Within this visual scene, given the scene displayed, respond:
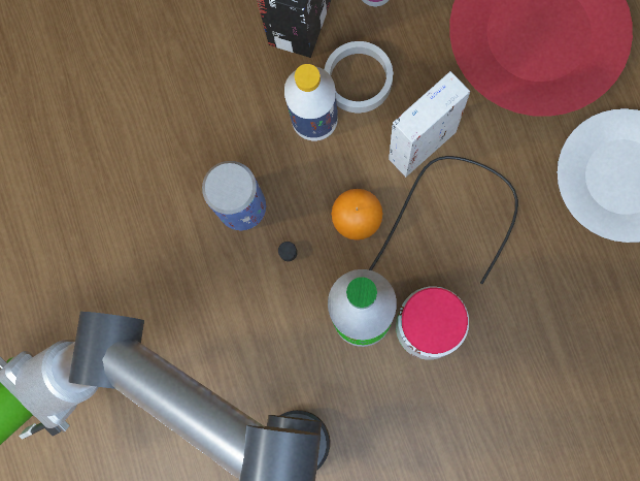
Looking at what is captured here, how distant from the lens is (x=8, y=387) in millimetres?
976

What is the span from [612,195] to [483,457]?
0.379 m

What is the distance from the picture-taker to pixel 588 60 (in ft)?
4.051

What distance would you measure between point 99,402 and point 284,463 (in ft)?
1.751

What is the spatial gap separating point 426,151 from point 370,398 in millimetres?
325

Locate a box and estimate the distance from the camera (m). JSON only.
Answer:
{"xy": [428, 124], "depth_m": 1.060}

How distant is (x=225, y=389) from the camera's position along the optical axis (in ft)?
3.912

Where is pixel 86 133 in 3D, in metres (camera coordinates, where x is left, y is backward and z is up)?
(0.320, -1.258, 0.146)

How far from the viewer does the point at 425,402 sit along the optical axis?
1.178 metres

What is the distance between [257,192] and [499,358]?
376 millimetres

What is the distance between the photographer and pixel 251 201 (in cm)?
111.1

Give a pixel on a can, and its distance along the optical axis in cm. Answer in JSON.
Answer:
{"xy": [234, 195], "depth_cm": 110.8}

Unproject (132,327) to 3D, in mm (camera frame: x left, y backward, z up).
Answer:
(178, -873, -83)

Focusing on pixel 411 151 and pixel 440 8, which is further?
pixel 440 8

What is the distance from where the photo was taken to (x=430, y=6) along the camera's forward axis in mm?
1264

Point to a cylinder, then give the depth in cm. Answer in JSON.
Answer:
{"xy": [288, 251], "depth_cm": 119.8}

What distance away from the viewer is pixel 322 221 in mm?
1222

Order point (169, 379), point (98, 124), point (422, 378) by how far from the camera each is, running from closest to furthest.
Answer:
point (169, 379) < point (422, 378) < point (98, 124)

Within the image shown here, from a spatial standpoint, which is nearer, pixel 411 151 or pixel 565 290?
pixel 411 151

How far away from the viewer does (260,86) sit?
49.50 inches
